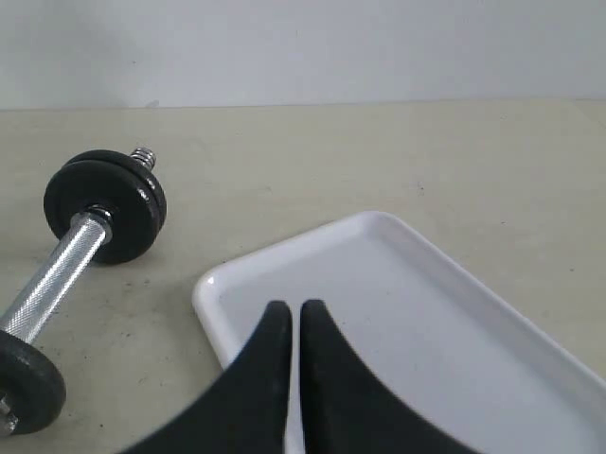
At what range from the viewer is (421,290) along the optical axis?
0.355 m

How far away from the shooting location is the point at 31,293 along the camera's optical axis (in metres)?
0.289

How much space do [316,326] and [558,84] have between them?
666 millimetres

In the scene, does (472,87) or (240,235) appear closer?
(240,235)

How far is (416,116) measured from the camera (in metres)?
0.611

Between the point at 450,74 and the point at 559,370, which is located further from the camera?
the point at 450,74

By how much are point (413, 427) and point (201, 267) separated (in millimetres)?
335

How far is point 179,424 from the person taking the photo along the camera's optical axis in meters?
0.066

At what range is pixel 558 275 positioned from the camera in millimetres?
367

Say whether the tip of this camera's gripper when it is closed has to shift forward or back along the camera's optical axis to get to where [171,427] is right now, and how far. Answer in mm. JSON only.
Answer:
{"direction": "back", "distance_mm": 55}

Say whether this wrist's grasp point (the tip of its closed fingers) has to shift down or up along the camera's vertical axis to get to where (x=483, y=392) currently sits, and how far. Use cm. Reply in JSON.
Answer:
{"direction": "down", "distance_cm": 8.1}

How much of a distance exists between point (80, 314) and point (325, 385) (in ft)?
1.051

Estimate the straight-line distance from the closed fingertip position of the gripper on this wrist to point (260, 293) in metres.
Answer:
0.241

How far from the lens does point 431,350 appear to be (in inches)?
12.23

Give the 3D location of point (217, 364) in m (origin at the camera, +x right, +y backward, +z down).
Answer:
(-0.055, -0.307, 0.103)

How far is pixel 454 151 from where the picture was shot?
1.750 ft

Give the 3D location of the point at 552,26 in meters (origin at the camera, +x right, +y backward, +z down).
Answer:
(0.314, -0.590, -0.226)

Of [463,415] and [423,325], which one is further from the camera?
[423,325]

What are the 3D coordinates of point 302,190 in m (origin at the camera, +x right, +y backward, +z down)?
(0.001, -0.476, -0.017)

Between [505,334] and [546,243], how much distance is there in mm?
119

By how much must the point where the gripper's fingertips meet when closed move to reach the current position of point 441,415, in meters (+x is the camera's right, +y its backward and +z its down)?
(0.082, -0.154, 0.090)

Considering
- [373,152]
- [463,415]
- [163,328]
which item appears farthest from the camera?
[373,152]

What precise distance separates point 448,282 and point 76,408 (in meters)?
0.268

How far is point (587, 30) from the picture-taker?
59.3cm

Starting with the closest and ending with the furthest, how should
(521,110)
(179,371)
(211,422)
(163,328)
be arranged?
(211,422)
(179,371)
(163,328)
(521,110)

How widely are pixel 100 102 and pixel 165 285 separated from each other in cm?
39.9

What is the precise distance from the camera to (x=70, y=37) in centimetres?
60.6
